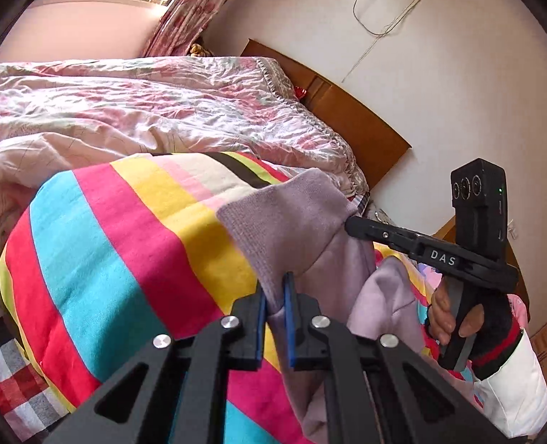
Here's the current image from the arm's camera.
**Question:** How much is the distance from the spot at pixel [277, 125] to the striped blanket at pixel [109, 247] in mm?
**Answer:** 1150

**Question:** Compute the depth of the striped blanket at pixel [109, 247] in camera coordinates. Give it in mm.
**Answer:** 125

**Question:** How far do you reckon the spot at pixel [126, 219] is from the spot at pixel [156, 76] in mm?
**Answer:** 1033

**Question:** Which is further into the scene, the spot at pixel [219, 204] or the spot at pixel [115, 289]?
**Answer:** spot at pixel [219, 204]

**Question:** What's the camera depth reading for the spot at pixel [440, 130] in mm?
**Answer:** 1102

**Question:** How much distance separates the camera from the spot at pixel [126, 219] in mm?
**Answer:** 145

**Question:** At what distance from the camera does the spot at pixel [277, 125] appear in mm?
**Answer:** 1129

